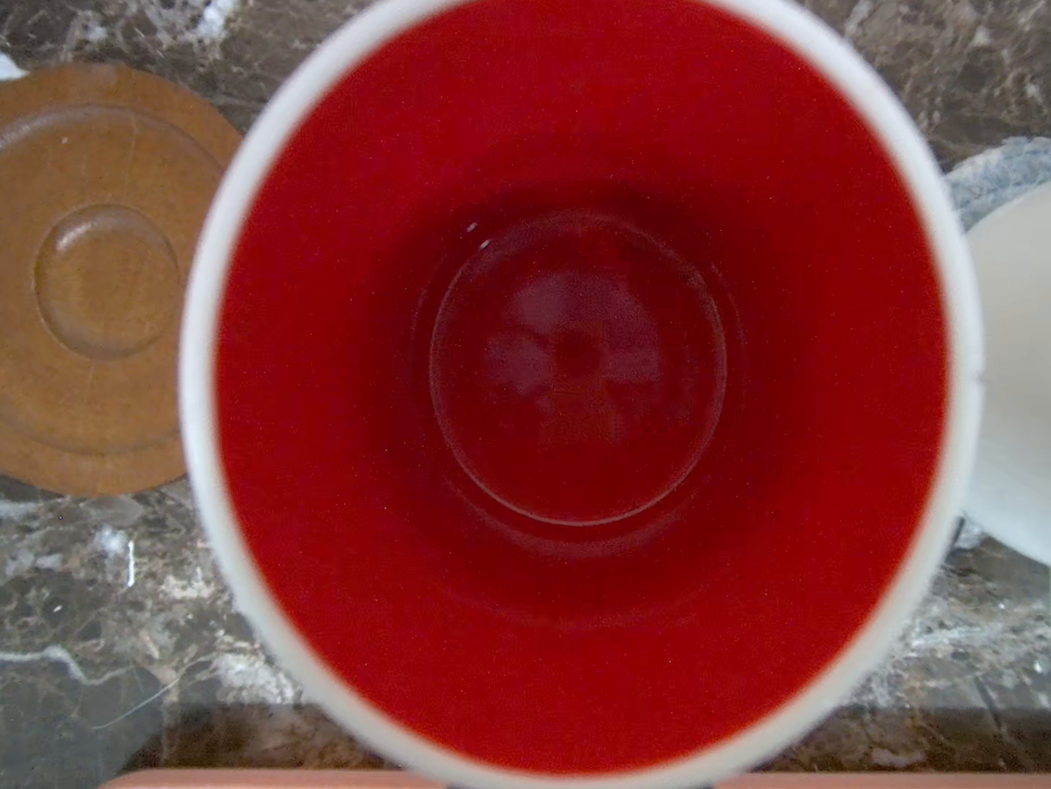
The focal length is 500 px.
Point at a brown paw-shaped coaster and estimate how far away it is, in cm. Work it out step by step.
Position in the image: (63, 187)
Opposite edges: (19, 478), (88, 65)
Size in pixels = sqrt((88 - 19)^2 + (478 - 65)^2) = 419 px
Physical size: about 10.7 cm
Depth = focal length * physical size / size in pixels = 500 * 10.7 / 419 = 12.8 cm
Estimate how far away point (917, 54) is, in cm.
14.6
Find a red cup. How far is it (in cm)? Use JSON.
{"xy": [578, 374], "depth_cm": 13.2}
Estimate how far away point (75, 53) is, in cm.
14.3
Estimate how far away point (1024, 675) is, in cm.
14.9
